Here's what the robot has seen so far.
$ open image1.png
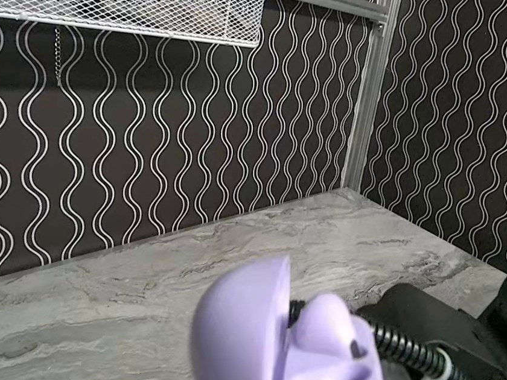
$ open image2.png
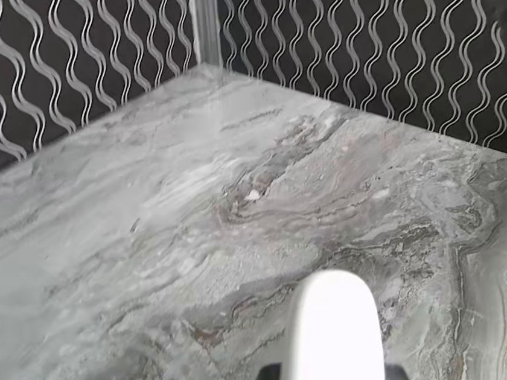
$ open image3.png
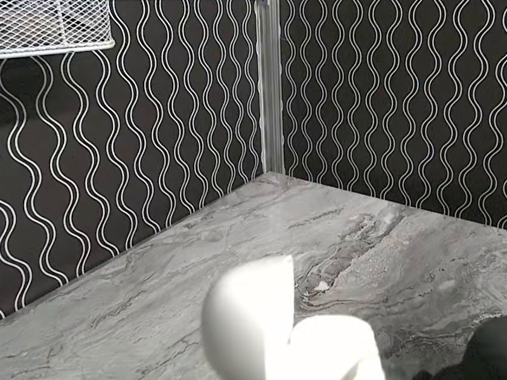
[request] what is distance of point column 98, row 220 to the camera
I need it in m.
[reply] The camera depth at point column 98, row 220 is 0.704 m.
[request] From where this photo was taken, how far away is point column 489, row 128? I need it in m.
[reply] From the lens, point column 489, row 128 is about 0.657 m away.
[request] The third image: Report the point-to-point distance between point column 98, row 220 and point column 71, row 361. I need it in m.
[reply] Measured point to point, point column 98, row 220 and point column 71, row 361 are 0.237 m apart.
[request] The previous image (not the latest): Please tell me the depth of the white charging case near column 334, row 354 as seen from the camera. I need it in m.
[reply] The white charging case near column 334, row 354 is at a depth of 0.077 m.
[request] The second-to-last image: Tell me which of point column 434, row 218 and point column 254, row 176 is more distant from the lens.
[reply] When point column 434, row 218 and point column 254, row 176 are compared by camera distance, the farther is point column 254, row 176.
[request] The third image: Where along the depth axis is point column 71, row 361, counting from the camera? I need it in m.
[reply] Point column 71, row 361 is at a depth of 0.512 m.
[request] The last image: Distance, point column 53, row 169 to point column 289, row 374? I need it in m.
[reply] Measured in 3D, the distance from point column 53, row 169 to point column 289, row 374 is 0.627 m.
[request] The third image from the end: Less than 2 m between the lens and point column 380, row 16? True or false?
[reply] true
